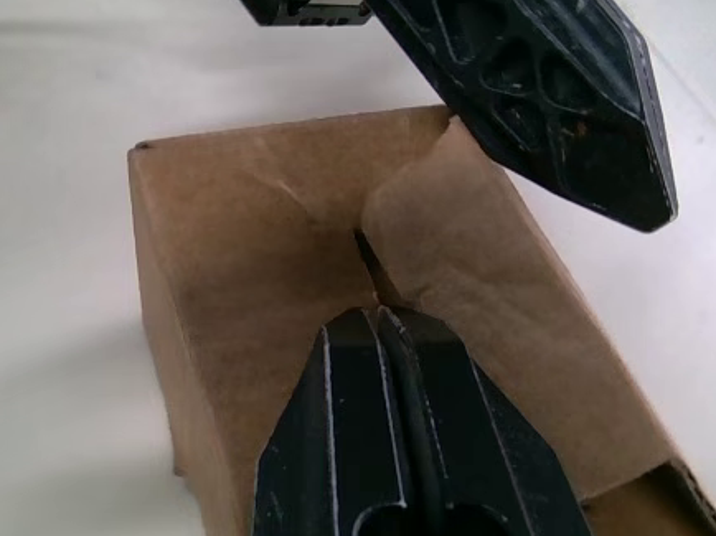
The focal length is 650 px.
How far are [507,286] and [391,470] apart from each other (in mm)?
54

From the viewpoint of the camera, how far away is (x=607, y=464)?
9.0 cm

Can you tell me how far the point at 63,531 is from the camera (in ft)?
0.399

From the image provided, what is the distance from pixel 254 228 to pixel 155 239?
0.055 ft

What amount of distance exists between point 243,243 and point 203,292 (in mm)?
12

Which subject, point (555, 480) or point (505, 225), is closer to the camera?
point (555, 480)

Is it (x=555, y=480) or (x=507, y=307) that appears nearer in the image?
(x=555, y=480)

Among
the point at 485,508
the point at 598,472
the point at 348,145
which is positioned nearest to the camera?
the point at 485,508

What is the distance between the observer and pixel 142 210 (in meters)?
0.109

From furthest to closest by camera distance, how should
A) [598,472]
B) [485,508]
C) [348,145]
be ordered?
[348,145], [598,472], [485,508]

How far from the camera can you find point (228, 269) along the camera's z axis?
106 millimetres

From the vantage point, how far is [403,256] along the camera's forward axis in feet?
0.363

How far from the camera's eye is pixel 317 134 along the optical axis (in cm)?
12.4

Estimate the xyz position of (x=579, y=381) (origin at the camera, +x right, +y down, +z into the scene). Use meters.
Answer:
(0.033, 0.017, 0.098)

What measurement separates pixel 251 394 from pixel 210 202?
0.036 m

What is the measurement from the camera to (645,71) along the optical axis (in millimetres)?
102

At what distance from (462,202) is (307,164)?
2.9 centimetres

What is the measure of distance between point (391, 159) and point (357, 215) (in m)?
0.014

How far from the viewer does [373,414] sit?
6.8cm

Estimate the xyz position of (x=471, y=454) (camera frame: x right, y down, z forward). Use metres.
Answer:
(0.011, 0.019, 0.064)

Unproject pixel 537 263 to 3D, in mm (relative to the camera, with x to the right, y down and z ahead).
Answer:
(30, -1, 111)

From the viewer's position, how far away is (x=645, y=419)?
0.095m

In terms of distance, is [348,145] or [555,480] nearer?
[555,480]
